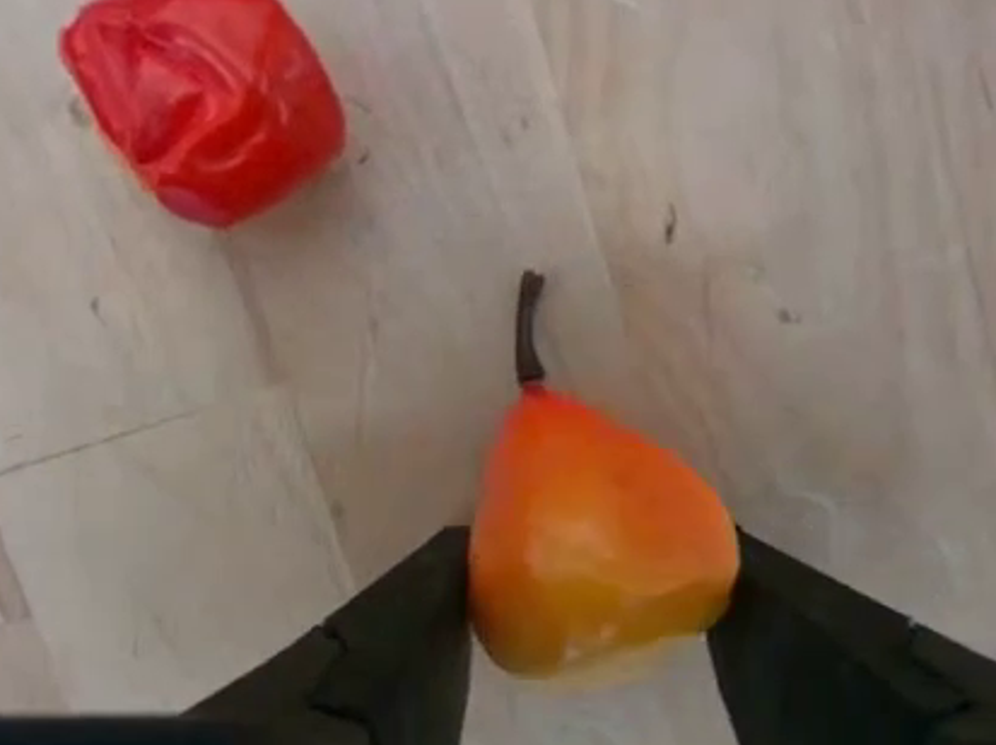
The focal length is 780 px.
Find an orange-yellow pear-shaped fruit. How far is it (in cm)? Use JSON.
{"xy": [604, 529], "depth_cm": 8.7}
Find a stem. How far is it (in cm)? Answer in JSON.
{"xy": [529, 362], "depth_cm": 10.7}
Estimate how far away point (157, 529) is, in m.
0.11
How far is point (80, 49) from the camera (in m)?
0.08
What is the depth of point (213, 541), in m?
0.11
